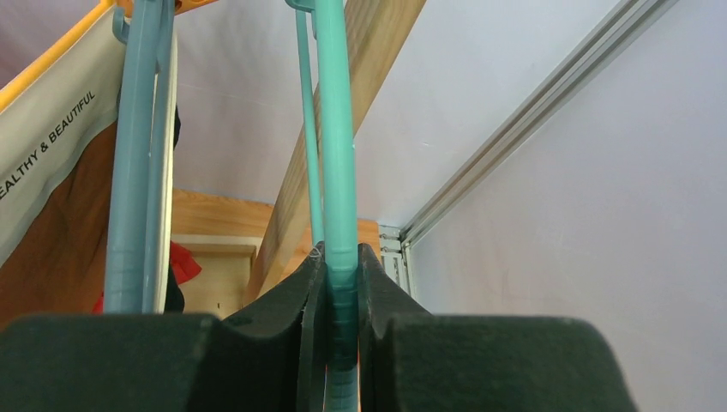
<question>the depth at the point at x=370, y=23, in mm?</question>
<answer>152 mm.</answer>
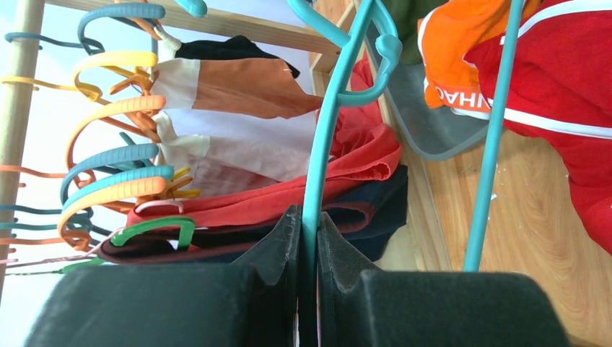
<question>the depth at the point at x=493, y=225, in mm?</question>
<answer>396 mm.</answer>
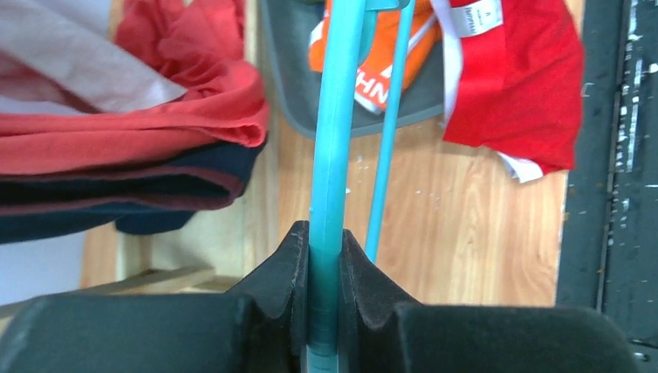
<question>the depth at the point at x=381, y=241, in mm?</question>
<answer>430 mm.</answer>
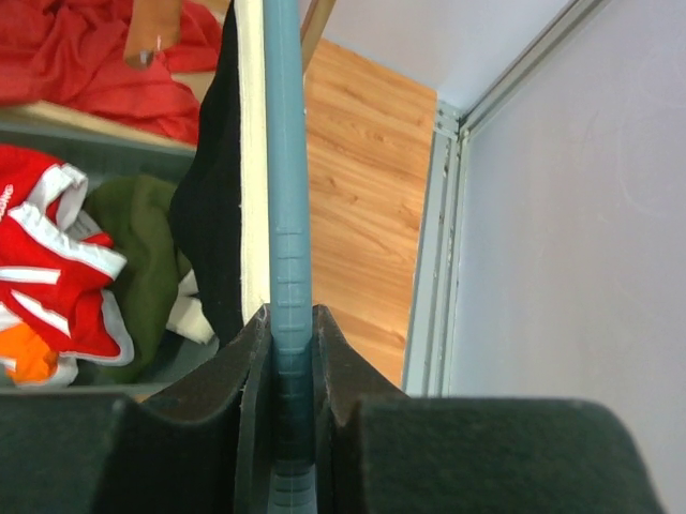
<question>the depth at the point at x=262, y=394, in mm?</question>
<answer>91 mm.</answer>
